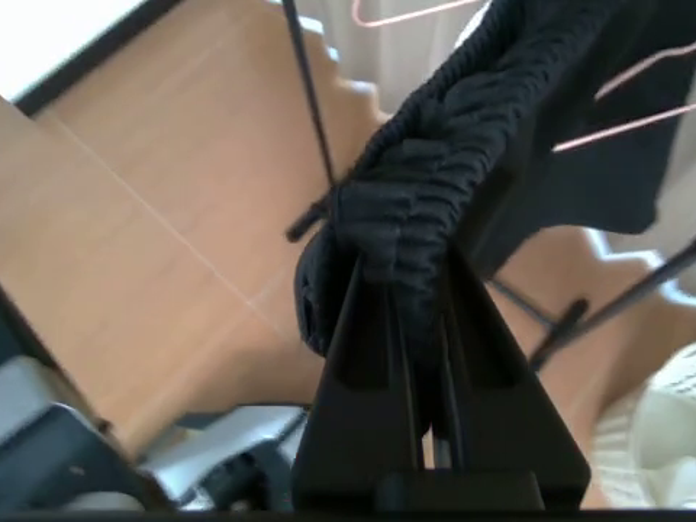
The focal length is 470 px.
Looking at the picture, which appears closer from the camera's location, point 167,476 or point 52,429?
point 52,429

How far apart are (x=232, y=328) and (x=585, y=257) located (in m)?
1.02

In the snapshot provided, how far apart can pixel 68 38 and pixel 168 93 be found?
1.103 feet

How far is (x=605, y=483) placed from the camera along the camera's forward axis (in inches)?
40.51

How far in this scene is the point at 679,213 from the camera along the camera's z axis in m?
1.02

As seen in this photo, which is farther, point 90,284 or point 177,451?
point 90,284

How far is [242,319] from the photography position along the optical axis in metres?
1.36

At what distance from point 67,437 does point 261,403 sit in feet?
2.33

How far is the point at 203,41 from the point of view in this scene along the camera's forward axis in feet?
5.78

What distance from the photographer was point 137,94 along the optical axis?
1.69 meters

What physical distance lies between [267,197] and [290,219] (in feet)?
0.36

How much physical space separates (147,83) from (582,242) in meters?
1.54

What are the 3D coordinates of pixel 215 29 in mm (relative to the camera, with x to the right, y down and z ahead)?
(-488, -859, 1778)

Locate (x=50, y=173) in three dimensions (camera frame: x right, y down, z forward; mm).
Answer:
(-970, -287, 1592)

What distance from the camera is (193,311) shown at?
1.38 meters

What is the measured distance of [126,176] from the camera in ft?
5.14

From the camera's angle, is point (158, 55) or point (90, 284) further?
point (158, 55)

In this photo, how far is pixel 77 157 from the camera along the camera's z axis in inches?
63.24

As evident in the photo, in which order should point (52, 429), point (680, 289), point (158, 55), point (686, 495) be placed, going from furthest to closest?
point (158, 55) → point (680, 289) → point (686, 495) → point (52, 429)

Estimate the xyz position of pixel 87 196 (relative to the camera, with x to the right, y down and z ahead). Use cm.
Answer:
(-82.6, -20.5, 154.9)

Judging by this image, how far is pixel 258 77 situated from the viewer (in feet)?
5.49

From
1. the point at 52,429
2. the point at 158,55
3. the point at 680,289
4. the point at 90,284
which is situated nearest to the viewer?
the point at 52,429

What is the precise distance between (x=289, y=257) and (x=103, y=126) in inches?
32.54
